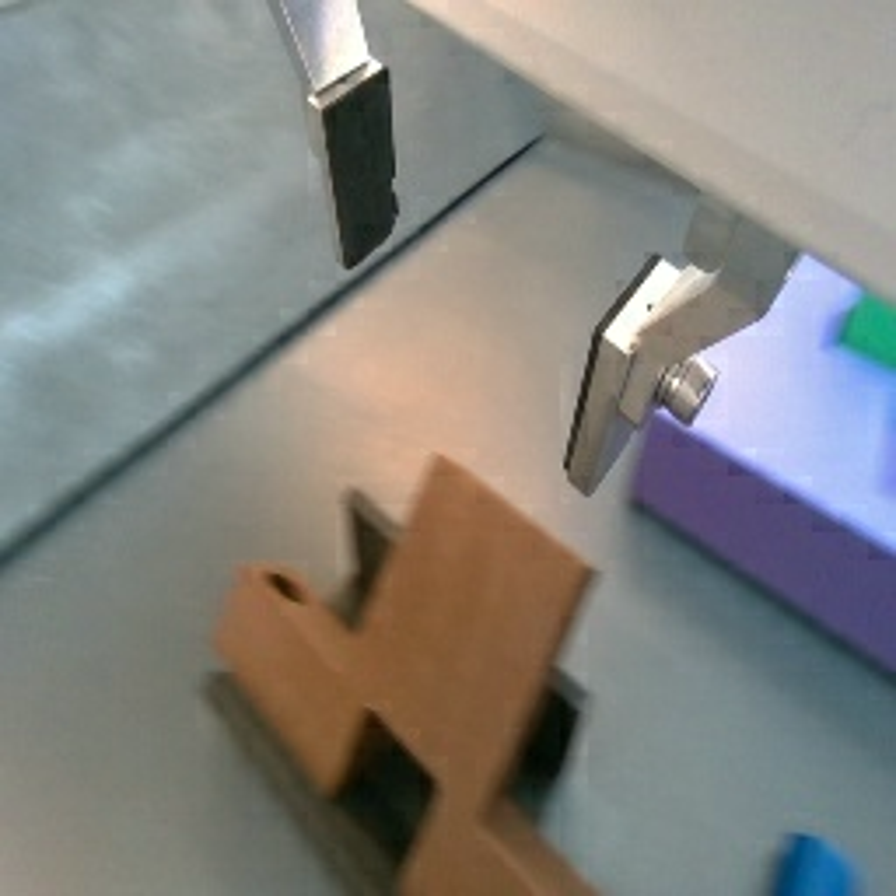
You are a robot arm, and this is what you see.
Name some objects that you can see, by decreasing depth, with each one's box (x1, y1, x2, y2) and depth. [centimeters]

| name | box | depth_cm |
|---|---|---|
| green block | [840, 294, 896, 368] | 28.3 |
| purple box | [634, 259, 896, 672] | 24.4 |
| brown wooden block | [217, 458, 592, 896] | 18.1 |
| black plastic part | [318, 66, 399, 270] | 14.4 |

